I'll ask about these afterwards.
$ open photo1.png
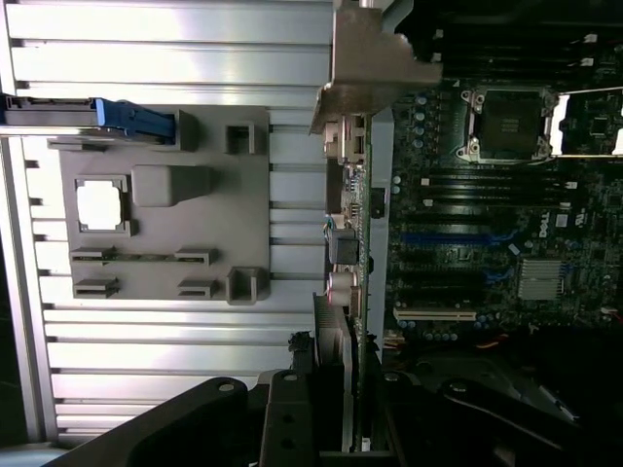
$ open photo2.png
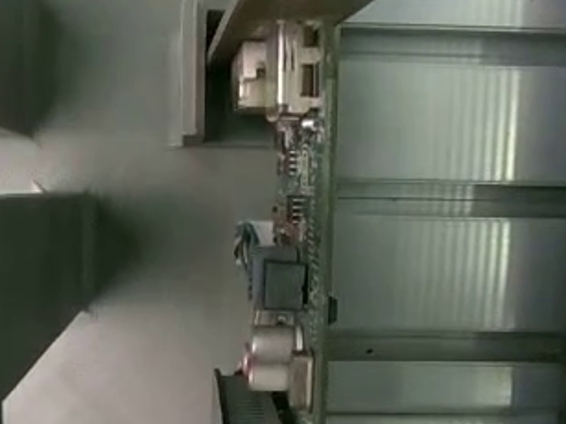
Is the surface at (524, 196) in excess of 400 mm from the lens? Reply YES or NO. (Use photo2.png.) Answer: NO
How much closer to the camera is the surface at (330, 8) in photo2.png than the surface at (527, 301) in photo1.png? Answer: 317 mm
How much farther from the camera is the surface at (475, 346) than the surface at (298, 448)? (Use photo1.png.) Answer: 329 mm
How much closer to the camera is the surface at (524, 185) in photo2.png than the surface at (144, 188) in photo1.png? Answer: 64 mm
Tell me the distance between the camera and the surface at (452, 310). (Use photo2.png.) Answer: 201 mm
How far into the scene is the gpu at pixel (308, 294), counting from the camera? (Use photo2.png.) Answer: 116 mm
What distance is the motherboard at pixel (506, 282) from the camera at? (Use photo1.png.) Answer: 411 mm
